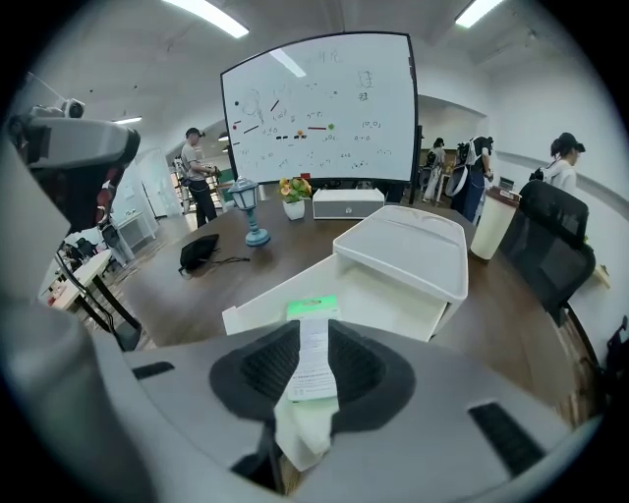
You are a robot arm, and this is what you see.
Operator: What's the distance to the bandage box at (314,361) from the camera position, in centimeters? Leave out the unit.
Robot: 14.2
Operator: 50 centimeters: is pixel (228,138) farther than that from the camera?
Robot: Yep.
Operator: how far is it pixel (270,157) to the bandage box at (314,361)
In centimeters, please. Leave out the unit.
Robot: 104.2
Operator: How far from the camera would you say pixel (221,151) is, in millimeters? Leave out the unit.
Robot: 3561
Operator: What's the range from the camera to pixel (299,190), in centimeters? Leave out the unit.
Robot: 47.1
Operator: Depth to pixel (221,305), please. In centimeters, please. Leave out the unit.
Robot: 24.3
